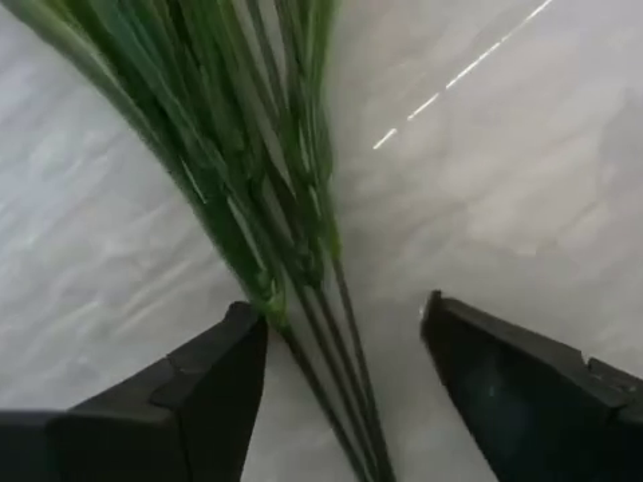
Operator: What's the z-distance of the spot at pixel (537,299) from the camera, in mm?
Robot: around 98 millimeters
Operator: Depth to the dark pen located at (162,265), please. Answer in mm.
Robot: not in this picture
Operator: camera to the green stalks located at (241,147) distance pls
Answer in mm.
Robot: around 96 millimeters
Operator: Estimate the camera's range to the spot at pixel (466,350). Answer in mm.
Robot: around 93 millimeters
